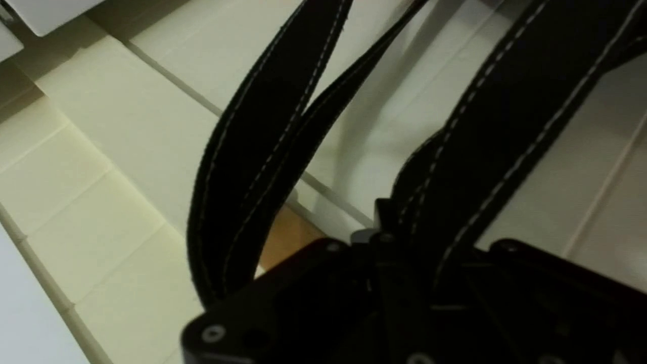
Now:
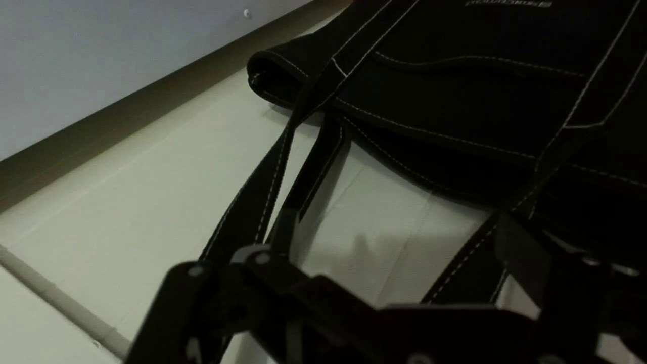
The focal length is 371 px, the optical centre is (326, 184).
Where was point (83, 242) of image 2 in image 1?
[219, 62]
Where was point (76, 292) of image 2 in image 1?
[221, 103]
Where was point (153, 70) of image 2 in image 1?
out of view
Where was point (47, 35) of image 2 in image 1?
out of view
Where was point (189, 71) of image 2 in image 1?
out of view
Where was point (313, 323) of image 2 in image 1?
on the gripper
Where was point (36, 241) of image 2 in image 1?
[178, 57]
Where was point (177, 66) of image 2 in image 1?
out of view
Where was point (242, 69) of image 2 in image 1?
out of view
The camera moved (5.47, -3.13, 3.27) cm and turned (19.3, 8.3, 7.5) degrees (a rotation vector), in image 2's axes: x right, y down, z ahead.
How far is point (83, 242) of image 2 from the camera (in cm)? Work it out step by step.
In image 1: (219, 62)
Lens distortion: small
With the camera's turn undone = (219, 62) rotated by (-19.3, -8.3, -7.5) degrees = (157, 206)
Shift in x = 157 - 83 = 74 px
Pixels from centre = 157 - 326 = -169 px
Depth = (focal length * move right - pixels from centre * move ahead) / shift = (371 * 5.47 - (-169) * 3.27) / 74 = (2029.37 - (-552.63)) / 74 = 2582 / 74 = 34.9 cm
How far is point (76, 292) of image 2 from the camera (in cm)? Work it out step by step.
In image 1: (221, 103)
Lens distortion: small
With the camera's turn undone = (221, 103) rotated by (-19.3, -8.3, -7.5) degrees = (159, 247)
Shift in x = 159 - 76 = 83 px
Pixels from centre = 159 - 326 = -167 px
Depth = (focal length * move right - pixels from centre * move ahead) / shift = (371 * 5.47 - (-167) * 3.27) / 83 = (2029.37 - (-546.09)) / 83 = 2575.46 / 83 = 31.0 cm
